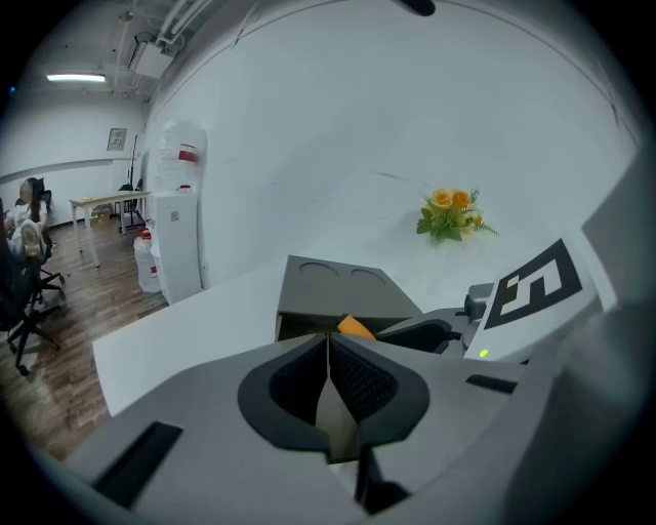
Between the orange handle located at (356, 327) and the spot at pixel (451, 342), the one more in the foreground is the spot at pixel (451, 342).
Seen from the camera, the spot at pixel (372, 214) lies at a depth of 0.459 m.
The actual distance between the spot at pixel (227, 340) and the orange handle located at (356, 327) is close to 0.160 m.
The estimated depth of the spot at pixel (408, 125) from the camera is 0.340 m.
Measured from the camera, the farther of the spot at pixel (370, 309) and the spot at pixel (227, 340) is the spot at pixel (370, 309).
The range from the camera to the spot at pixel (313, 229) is 0.551 m.
